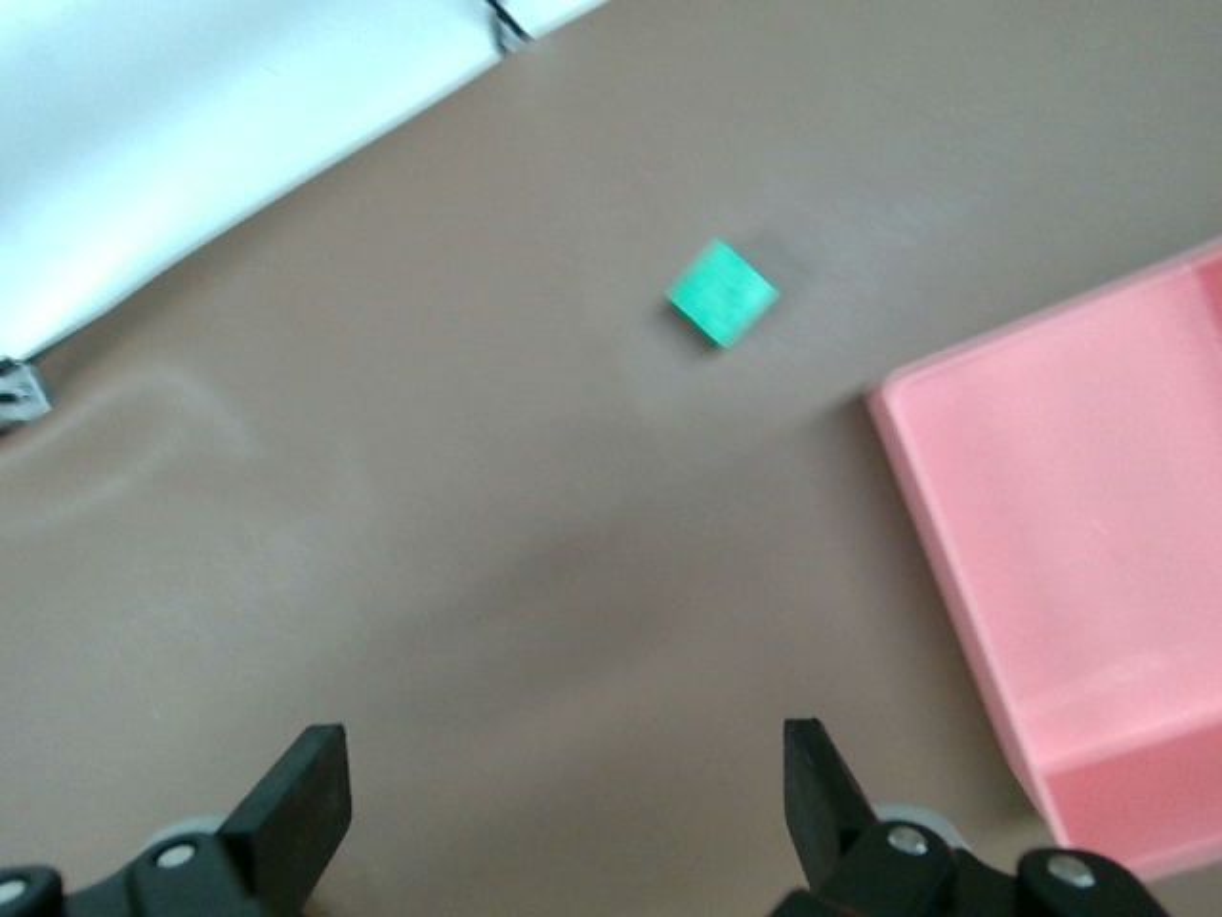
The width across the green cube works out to 2.1 inches.
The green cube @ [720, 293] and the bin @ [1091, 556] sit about 12.4 inches from each other.
